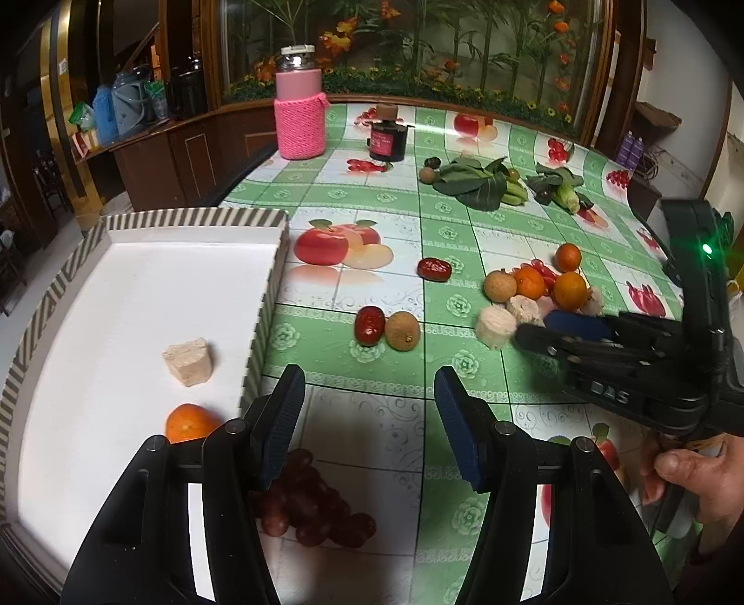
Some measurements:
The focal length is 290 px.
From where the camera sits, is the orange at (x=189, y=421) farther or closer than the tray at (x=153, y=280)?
closer
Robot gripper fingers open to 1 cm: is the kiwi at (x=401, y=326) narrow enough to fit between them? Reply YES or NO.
NO
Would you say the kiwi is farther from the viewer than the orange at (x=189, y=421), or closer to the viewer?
farther
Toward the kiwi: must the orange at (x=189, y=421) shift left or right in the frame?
right
